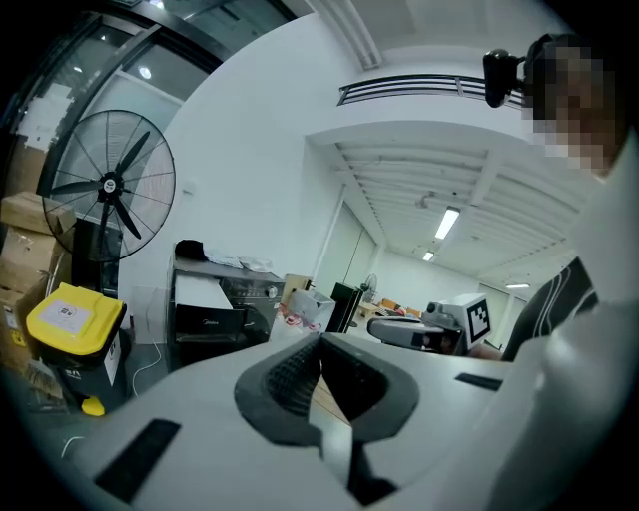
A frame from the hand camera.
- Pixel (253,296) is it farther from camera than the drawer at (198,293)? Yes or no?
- Yes.
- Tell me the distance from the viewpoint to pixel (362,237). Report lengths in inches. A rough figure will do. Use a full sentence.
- Pixel (362,237) sits 160 inches from the camera.
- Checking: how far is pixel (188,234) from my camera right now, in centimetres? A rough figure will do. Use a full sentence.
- Seen from the camera, pixel (188,234) lies at a depth of 97 centimetres.
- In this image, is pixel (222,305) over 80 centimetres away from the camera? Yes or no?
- No.
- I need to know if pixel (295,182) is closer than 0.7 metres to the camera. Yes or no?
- No.
